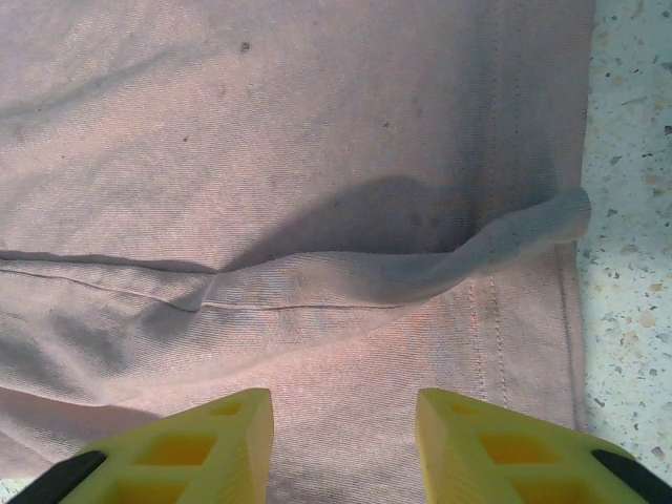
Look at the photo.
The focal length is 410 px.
Expressed in the hand's own frame, the displacement to the shirt near (294, 135) is 1.7 centimeters to the left, 4.5 centimeters up and 8.6 centimeters forward.
